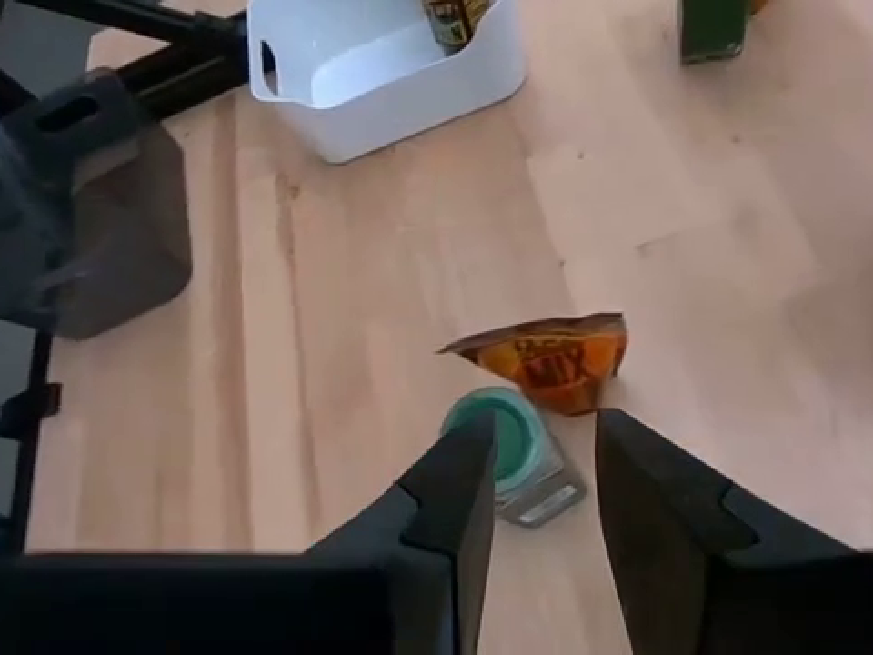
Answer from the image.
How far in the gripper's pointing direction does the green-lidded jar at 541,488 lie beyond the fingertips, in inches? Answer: 5 in.
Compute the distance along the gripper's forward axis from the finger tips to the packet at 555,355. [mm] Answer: 177 mm.
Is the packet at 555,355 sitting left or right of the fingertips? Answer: Right.
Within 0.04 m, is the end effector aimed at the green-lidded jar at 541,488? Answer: Nope.
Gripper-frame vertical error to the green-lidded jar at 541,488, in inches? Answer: Down: 4 in.
